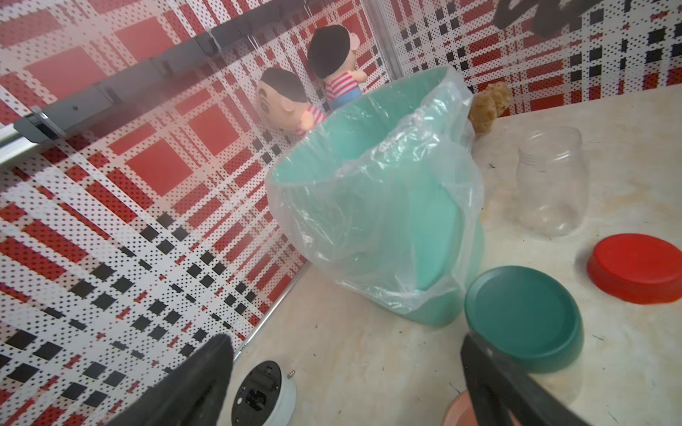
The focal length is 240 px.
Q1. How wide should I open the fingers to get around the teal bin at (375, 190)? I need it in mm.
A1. Around 223 mm

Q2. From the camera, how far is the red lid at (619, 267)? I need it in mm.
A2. Around 256 mm

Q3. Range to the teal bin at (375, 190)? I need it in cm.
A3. Around 18.1 cm

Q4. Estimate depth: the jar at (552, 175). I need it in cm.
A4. Around 29.5 cm

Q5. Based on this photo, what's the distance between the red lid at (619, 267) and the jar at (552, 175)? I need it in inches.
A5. Around 4.4 in

